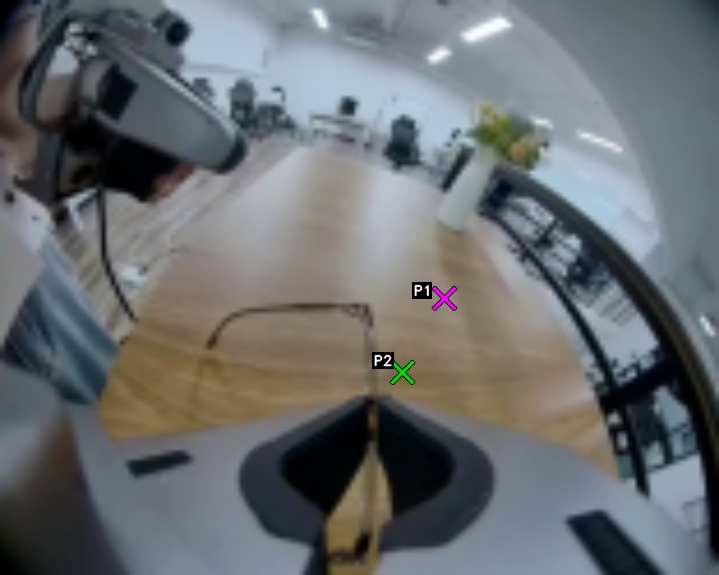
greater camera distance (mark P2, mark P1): Mark P1
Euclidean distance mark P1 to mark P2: 162 mm
